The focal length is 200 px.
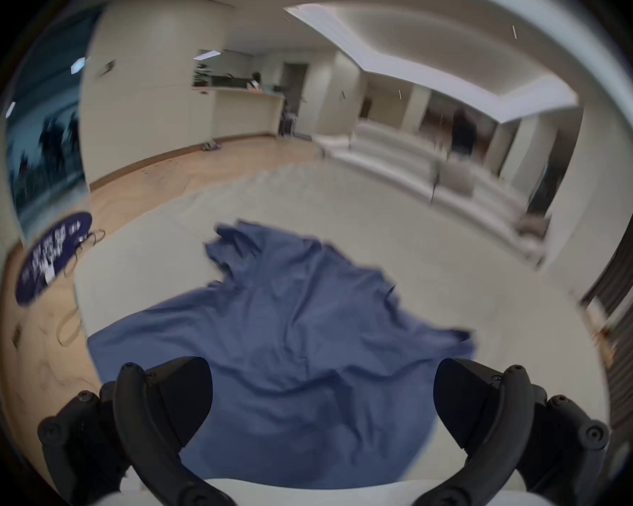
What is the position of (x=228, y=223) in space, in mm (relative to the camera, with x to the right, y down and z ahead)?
(-193, -66, 417)

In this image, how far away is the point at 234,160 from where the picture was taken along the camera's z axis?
7.590 feet

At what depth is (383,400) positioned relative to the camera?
18.4 centimetres

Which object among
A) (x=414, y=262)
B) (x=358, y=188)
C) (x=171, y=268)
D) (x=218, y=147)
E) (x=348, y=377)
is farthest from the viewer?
(x=218, y=147)

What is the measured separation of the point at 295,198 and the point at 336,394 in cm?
49.9

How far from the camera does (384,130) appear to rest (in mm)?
2048

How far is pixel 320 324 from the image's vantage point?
255mm

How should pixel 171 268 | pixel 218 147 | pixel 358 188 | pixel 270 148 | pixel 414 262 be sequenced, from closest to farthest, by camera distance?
pixel 171 268
pixel 414 262
pixel 358 188
pixel 218 147
pixel 270 148

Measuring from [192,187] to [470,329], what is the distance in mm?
2039

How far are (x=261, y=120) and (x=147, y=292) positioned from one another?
4152mm

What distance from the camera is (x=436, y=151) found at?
184.0 cm

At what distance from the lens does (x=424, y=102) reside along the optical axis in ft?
12.408

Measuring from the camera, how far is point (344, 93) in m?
4.203

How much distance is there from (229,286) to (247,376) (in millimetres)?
134

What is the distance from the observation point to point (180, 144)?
2113 millimetres

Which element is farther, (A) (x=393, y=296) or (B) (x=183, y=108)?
(B) (x=183, y=108)

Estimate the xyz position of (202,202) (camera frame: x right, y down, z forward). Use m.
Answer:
(-0.302, -0.137, 0.477)

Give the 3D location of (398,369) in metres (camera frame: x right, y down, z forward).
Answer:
(0.102, 0.145, 0.211)

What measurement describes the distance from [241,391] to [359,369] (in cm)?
13.5

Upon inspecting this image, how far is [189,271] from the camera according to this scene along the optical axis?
295mm

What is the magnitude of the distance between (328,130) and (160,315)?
18.108 ft

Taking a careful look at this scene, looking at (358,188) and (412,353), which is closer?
(412,353)

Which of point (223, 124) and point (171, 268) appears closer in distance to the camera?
point (171, 268)
